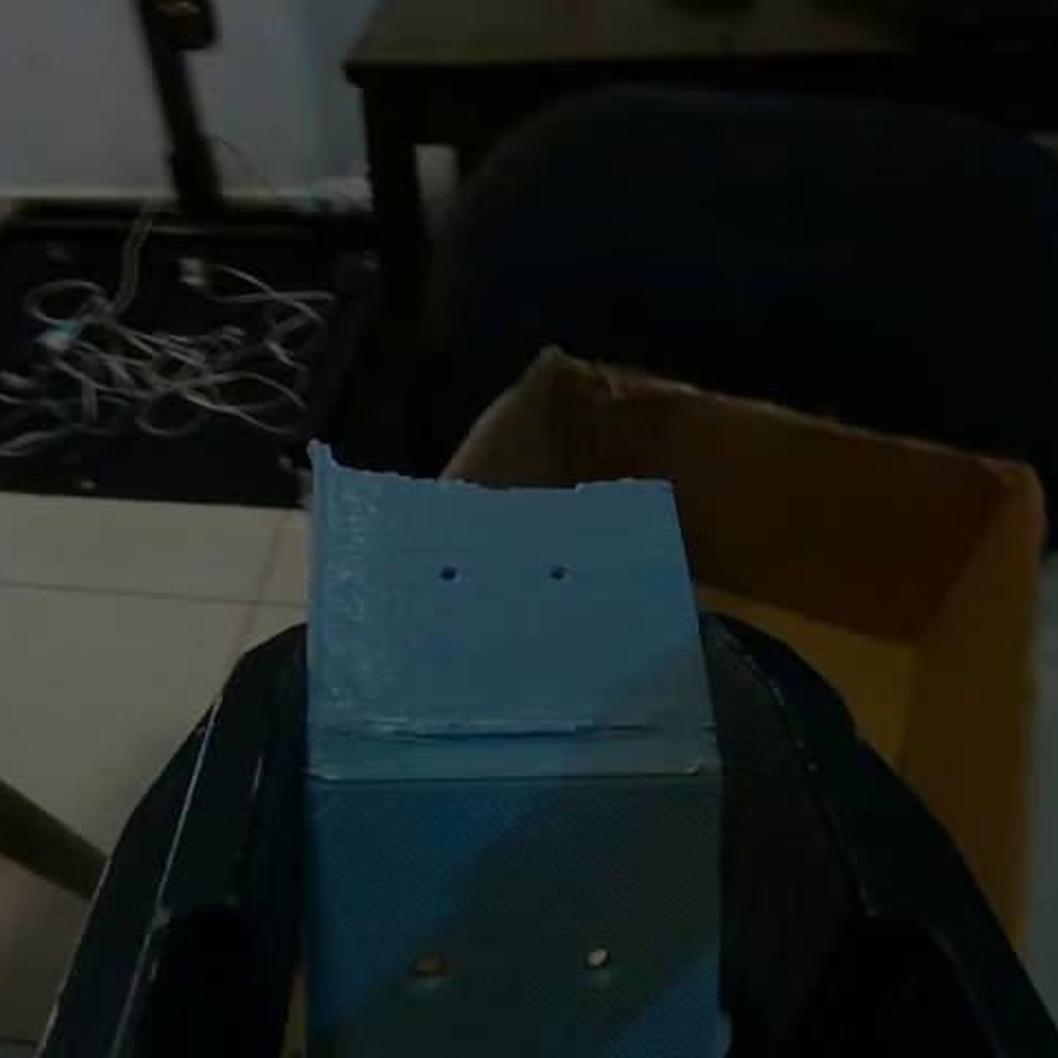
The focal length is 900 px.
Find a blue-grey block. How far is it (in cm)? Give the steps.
Position in the image: (514, 783)
Opposite edges: (309, 753), (717, 753)
Size in pixels = 717 - 309 = 408 px
Real size ~ 3.7 cm
Distance from the camera = focal length * real size / size in pixels = 900 * 3.7 / 408 = 8.2 cm
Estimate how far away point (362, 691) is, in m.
0.083
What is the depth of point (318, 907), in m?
0.077
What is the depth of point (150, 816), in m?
0.075
